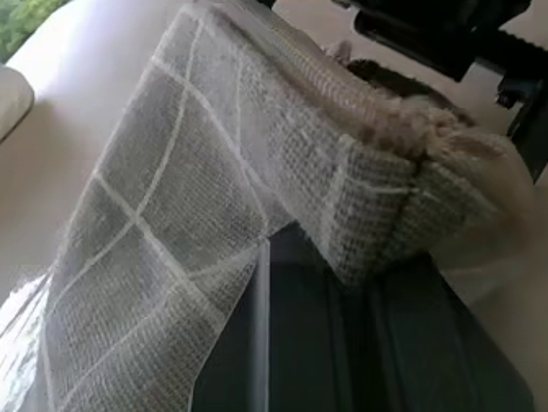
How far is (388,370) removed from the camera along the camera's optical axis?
2.51 inches

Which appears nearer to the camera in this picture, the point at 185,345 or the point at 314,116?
the point at 314,116

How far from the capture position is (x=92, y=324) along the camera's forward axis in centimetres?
13.1

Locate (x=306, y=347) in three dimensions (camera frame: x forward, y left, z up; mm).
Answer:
(64, -3, -14)

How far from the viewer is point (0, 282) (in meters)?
0.307

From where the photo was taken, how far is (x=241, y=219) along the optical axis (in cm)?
10.8

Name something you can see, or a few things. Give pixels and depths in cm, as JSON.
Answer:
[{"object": "plaid fabric", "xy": [177, 221], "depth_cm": 12.6}]

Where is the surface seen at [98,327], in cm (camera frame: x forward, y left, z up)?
(12.8, 3.5, -2.4)

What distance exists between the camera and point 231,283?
10.4cm

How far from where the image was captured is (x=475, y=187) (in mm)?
74

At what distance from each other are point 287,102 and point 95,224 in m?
0.080

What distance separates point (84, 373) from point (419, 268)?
75mm

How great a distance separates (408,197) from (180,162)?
0.228 ft

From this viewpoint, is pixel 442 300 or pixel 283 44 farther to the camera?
pixel 283 44

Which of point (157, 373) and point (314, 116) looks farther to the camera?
point (157, 373)

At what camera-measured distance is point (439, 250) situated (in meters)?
0.077

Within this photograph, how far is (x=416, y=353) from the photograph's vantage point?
64 millimetres

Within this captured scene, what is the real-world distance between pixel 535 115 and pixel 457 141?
0.076m
